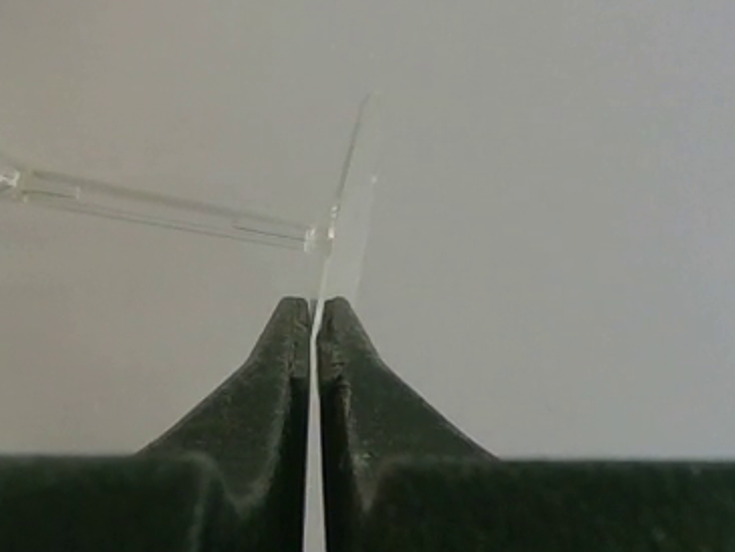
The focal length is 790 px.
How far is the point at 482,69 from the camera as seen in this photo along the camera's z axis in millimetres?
311

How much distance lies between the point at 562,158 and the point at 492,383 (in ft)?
0.293

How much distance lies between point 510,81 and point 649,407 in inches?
5.15

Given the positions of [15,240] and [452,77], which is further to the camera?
[15,240]

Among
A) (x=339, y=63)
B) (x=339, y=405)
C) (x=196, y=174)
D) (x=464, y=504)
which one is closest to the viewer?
(x=464, y=504)

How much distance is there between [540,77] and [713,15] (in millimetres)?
63

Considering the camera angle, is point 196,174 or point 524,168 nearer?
point 524,168

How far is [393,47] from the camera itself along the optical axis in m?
0.324

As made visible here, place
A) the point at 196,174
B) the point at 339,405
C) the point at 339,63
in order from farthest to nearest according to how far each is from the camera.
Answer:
the point at 196,174 > the point at 339,63 > the point at 339,405

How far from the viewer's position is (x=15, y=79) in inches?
15.46

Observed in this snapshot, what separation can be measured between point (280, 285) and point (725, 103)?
0.608 feet

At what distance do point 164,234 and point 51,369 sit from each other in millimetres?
90

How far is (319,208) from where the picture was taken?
0.335 m

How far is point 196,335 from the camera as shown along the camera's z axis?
0.352 metres

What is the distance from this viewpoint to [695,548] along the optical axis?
0.108 ft

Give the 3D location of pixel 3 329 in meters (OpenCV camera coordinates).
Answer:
(-0.182, 0.027, 0.386)

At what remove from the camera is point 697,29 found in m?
0.284

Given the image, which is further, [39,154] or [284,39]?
[39,154]

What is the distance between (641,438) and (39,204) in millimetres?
289

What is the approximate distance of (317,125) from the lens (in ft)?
1.100

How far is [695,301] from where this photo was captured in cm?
28.5

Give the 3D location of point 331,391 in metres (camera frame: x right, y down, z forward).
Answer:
(-0.005, 0.014, 0.097)

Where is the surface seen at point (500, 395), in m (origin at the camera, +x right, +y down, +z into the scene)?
(0.050, 0.045, 0.307)
